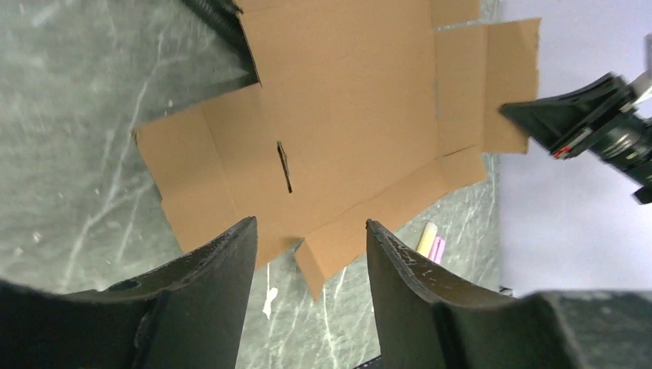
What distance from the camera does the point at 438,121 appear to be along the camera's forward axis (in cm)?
48.4

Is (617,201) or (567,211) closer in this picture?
(617,201)

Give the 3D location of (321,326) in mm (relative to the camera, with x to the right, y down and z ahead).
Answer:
(-5, 173, 411)

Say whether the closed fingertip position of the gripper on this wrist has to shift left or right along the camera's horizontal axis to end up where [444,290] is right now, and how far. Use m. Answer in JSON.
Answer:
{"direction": "right", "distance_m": 0.033}

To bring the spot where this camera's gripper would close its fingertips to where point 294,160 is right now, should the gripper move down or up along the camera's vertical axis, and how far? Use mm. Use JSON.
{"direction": "up", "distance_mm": 46}

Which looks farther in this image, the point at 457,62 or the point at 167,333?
the point at 457,62

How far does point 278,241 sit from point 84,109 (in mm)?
212

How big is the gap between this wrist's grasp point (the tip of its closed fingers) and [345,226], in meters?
0.27

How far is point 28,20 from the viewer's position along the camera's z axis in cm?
23.5

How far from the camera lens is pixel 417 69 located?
0.44 metres

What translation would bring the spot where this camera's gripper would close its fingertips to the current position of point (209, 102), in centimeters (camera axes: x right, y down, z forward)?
(-9.3, -8.9, 13.4)

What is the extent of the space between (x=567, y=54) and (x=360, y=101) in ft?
1.94

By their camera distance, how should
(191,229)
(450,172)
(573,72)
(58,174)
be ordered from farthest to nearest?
(573,72)
(450,172)
(191,229)
(58,174)

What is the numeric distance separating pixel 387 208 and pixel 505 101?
21.0 centimetres

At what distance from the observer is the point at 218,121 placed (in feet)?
0.96

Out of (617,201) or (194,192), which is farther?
(617,201)

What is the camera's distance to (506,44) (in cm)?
40.7

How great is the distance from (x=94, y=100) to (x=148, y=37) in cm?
7.2

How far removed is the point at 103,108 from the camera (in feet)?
0.87

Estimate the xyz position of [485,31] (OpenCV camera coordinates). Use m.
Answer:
(0.200, -0.194, 0.411)

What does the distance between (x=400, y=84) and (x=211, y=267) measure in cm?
39.1

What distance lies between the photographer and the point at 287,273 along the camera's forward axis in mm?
379

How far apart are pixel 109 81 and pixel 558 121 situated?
487mm

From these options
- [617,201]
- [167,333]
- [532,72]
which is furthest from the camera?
[617,201]

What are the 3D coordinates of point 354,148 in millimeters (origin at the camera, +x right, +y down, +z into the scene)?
(35, -46, 402)

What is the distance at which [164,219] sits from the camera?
0.29 meters

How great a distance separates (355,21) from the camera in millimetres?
362
